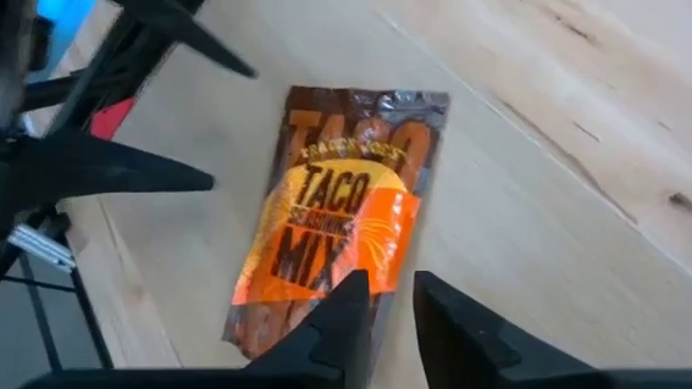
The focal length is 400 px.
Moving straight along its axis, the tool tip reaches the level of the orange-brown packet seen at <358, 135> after 3.1in.
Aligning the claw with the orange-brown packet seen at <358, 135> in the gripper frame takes 0.4in to the left and 1.1in up.
